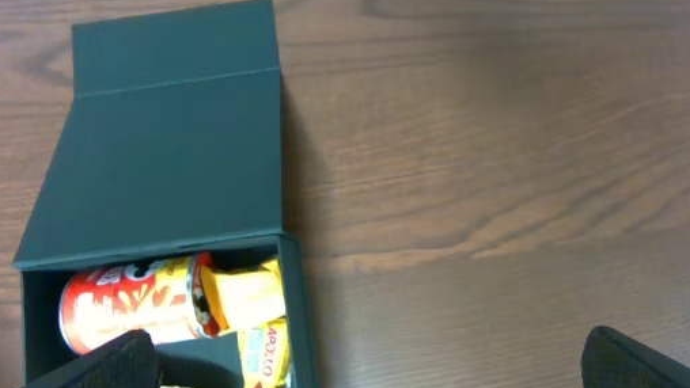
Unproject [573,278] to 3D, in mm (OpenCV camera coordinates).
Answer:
(206, 76, 386)

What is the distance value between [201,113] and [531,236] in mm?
320

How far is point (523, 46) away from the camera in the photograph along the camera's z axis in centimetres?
42.4

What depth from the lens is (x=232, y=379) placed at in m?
0.38

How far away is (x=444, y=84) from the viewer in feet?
1.38

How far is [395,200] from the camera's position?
406mm

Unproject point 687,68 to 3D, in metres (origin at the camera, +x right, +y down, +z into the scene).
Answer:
(0.333, -0.122, 0.412)

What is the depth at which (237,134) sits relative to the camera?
0.38 metres

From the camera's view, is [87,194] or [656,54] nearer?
[87,194]

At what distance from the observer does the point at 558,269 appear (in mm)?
388

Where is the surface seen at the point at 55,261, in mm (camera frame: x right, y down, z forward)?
(-212, 49, 328)

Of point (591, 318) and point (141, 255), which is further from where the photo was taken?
point (591, 318)

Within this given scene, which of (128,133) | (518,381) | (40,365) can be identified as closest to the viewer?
(40,365)

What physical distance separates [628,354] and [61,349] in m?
0.40

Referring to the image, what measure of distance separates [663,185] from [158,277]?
447mm

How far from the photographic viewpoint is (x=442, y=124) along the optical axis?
415 mm

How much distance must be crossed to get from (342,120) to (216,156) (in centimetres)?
12.2

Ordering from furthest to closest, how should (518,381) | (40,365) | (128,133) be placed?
(128,133) → (518,381) → (40,365)

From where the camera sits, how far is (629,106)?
409mm

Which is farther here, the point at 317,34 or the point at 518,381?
the point at 317,34

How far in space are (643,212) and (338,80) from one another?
1.014 ft

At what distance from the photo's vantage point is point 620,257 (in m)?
0.39

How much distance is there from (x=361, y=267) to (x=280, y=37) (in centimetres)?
23.8
